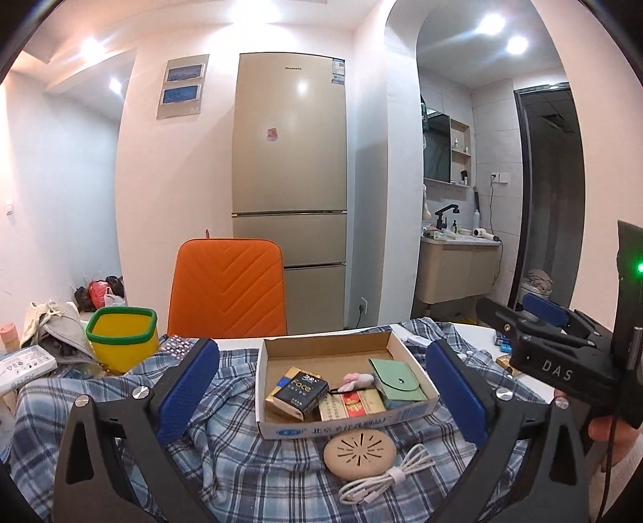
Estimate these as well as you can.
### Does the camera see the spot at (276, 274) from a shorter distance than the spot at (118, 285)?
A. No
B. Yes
B

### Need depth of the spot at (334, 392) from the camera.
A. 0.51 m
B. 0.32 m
B

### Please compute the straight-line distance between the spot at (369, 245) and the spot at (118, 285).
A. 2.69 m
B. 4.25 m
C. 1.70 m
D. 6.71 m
A

